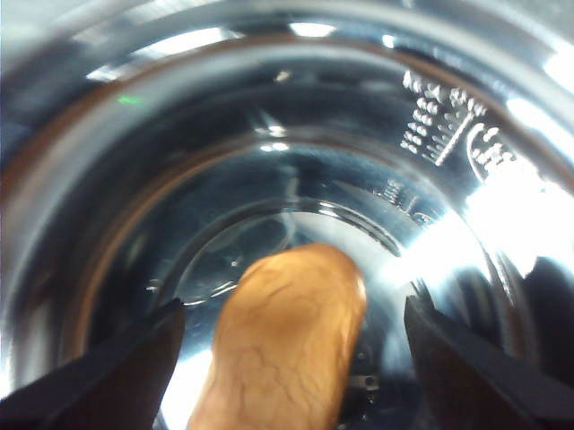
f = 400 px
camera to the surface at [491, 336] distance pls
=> 16.3 centimetres
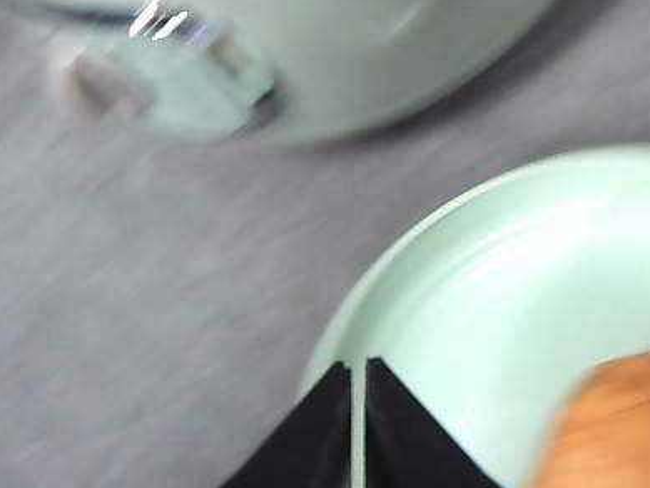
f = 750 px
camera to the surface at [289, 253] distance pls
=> 31.9 centimetres
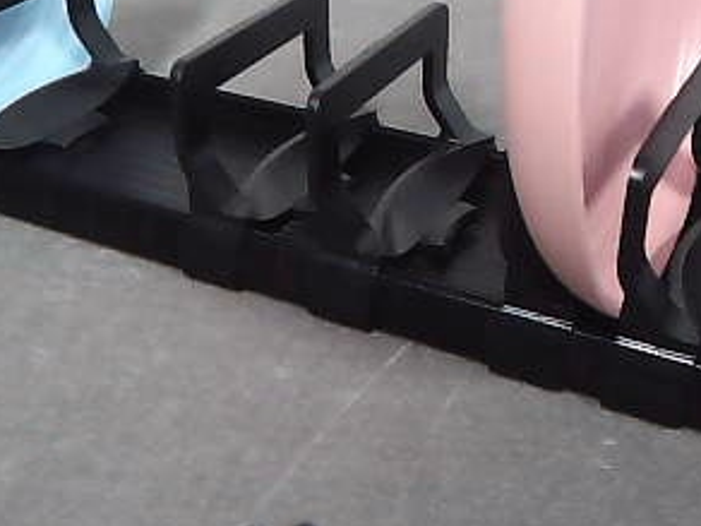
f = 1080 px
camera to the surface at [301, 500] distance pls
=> 29.6 centimetres
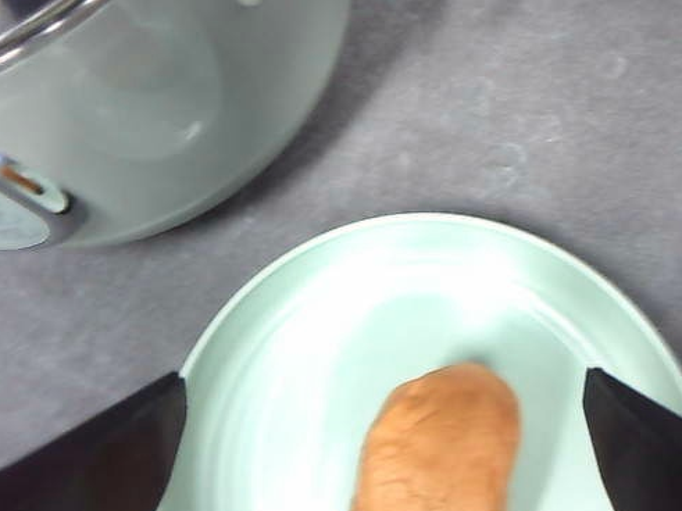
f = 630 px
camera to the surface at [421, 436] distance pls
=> 19.6 centimetres
